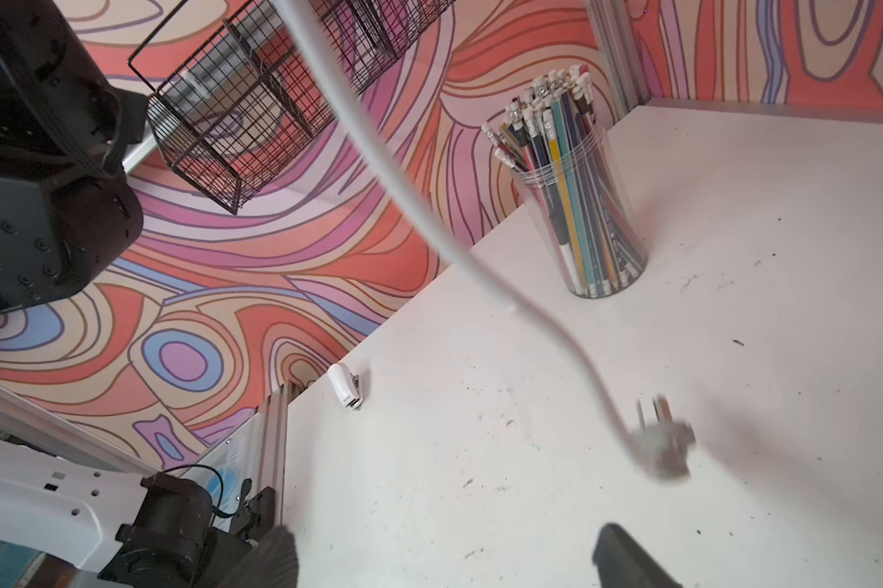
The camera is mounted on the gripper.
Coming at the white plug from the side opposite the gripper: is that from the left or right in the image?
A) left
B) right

A

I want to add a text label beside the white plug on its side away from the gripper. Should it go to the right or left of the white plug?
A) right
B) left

B

